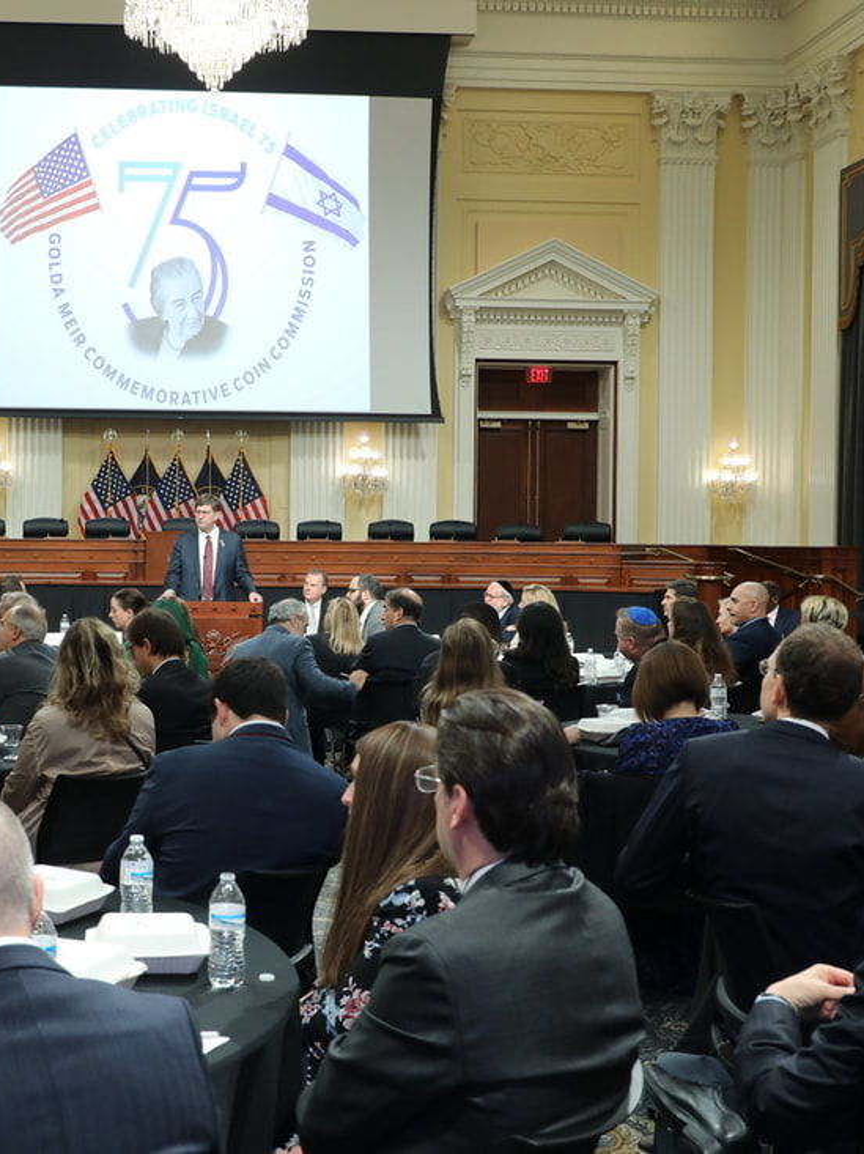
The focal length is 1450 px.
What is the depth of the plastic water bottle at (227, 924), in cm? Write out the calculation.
Edges: (227, 872), (225, 989)
Actual size ~ 21.6 cm
Apparent size = sqrt((227 - 225)**2 + (989 - 872)**2) = 117 px
Depth = focal length * actual size / apparent size = 1450 * 21.6 / 117 = 267.7 cm
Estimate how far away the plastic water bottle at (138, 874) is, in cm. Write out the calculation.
Edges: (137, 834), (135, 913)
Actual size ~ 16.8 cm
Apparent size = sqrt((137 - 135)**2 + (913 - 834)**2) = 79 px
Depth = focal length * actual size / apparent size = 1450 * 16.8 / 79 = 308.4 cm
